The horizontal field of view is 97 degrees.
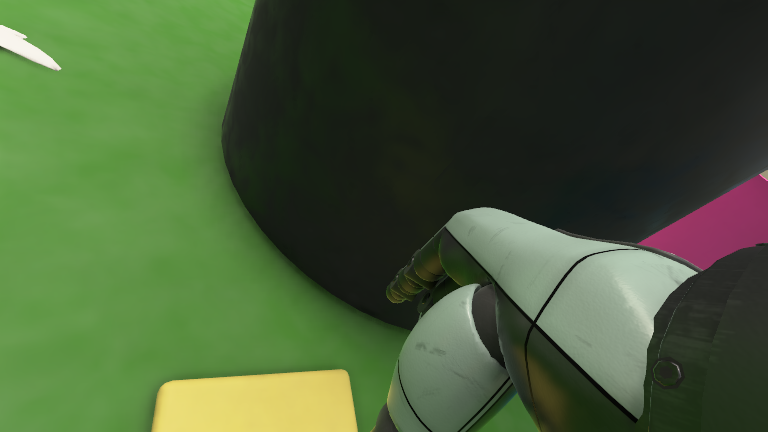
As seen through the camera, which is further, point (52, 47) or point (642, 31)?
point (52, 47)

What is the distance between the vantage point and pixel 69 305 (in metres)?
0.23

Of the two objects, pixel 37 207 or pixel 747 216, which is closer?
pixel 37 207

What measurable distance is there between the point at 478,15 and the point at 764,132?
0.607 feet

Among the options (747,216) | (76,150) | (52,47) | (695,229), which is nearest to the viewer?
(76,150)

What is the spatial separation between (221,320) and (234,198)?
13.7 centimetres

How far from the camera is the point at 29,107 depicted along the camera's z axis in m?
0.31

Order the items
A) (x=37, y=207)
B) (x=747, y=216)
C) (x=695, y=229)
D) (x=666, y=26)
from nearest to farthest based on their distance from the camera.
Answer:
1. (x=666, y=26)
2. (x=37, y=207)
3. (x=747, y=216)
4. (x=695, y=229)

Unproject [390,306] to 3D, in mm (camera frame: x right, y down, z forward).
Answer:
(6, 89, 338)

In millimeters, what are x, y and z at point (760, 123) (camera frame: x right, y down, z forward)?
(215, -53, 196)

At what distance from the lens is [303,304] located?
32.7cm

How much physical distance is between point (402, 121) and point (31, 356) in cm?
27.0

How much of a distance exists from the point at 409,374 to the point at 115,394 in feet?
0.74

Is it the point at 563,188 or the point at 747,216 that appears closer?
the point at 563,188

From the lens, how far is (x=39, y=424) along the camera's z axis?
19.1 cm

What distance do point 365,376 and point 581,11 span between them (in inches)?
12.15

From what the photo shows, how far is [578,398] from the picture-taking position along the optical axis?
0.179ft

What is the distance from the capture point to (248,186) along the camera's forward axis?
345 mm

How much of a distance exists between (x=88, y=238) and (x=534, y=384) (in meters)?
0.33

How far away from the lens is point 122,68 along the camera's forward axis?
39.9cm

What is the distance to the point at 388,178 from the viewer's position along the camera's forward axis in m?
0.25

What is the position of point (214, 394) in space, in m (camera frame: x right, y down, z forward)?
(-0.114, 0.120, 0.231)

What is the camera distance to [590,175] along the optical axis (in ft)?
0.72
